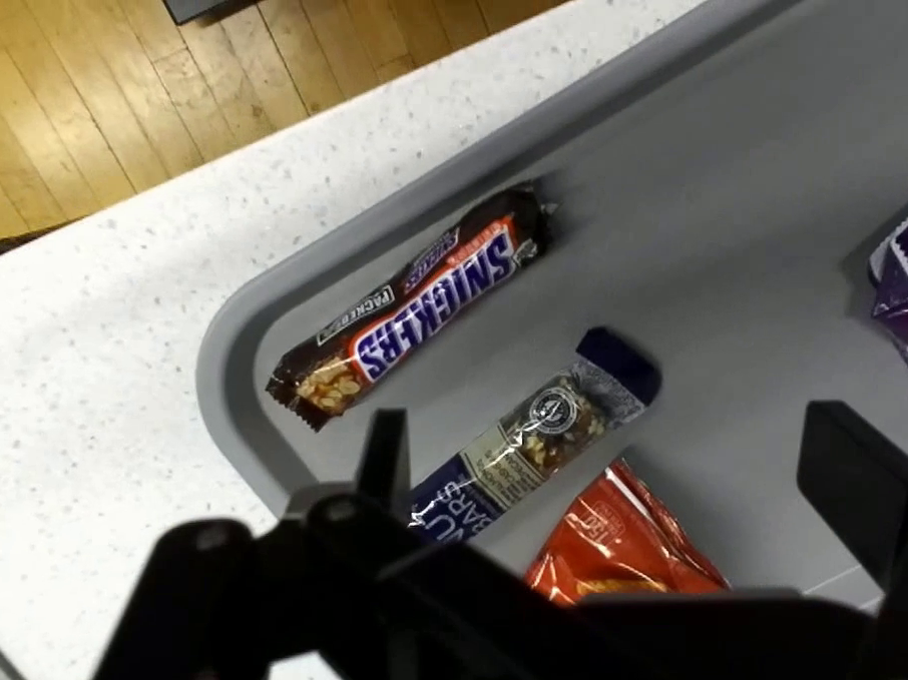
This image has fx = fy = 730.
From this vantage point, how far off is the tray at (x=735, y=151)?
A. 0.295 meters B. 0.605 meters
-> A.
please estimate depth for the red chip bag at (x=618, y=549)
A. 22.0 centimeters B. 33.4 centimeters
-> B.
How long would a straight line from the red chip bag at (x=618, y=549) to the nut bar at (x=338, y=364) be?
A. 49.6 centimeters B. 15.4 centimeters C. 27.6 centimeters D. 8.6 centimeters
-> B.
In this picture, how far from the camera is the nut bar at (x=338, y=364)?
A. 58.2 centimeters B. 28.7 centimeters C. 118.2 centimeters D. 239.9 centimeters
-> B.
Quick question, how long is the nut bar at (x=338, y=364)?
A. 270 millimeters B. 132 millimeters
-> B.
